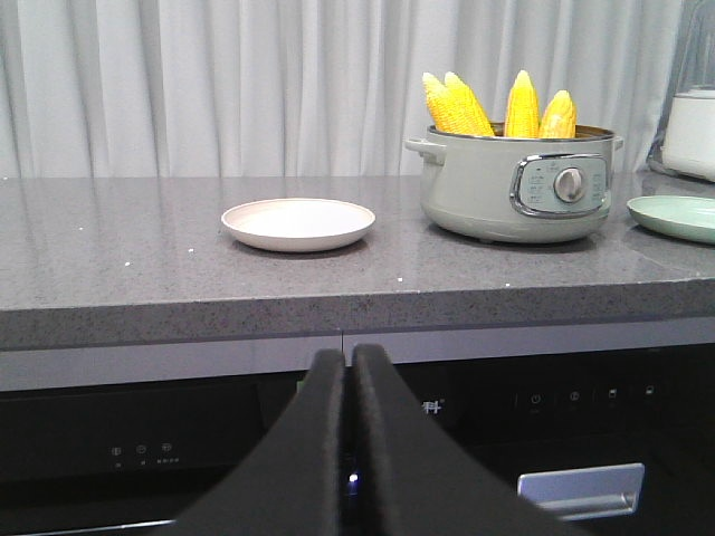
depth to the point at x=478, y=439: 63.1 cm
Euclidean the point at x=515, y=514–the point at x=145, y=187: 104.0 cm
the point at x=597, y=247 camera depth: 69.7 cm
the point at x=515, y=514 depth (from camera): 6.2 cm
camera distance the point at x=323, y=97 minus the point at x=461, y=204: 42.2 cm
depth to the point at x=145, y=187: 101.9 cm
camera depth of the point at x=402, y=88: 113.3 cm
